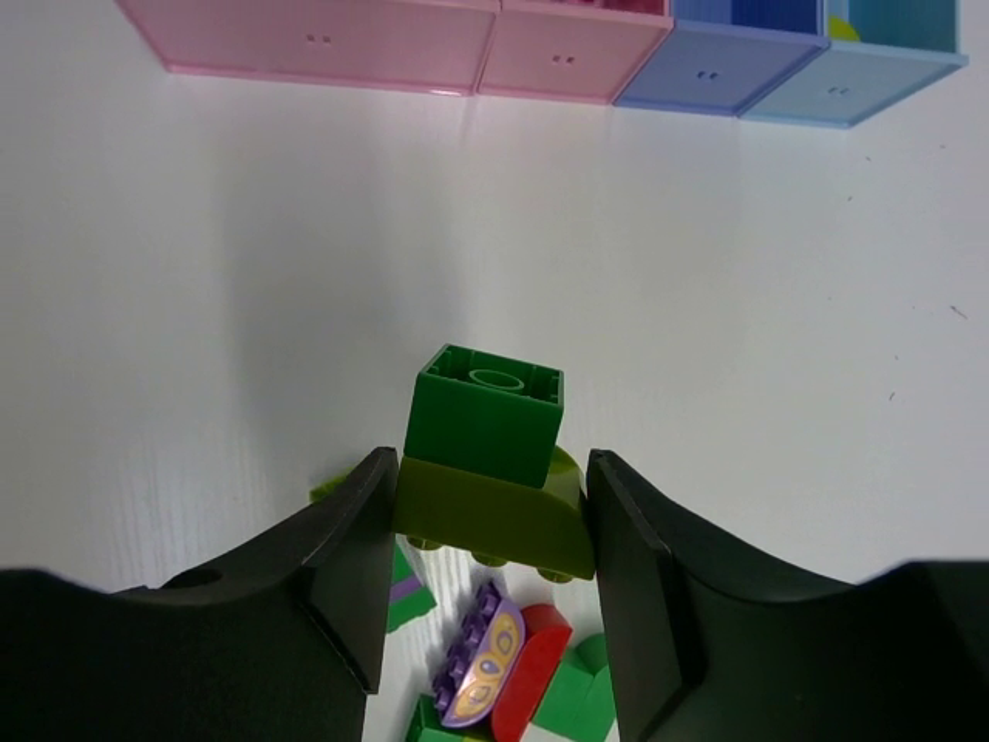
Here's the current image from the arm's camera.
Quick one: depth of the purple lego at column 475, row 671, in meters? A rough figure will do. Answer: 0.28 meters
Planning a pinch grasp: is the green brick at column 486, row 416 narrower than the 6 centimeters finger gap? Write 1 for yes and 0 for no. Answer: 1
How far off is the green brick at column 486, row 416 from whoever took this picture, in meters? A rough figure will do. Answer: 0.13 meters
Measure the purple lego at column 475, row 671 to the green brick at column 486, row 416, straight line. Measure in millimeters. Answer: 194 millimeters
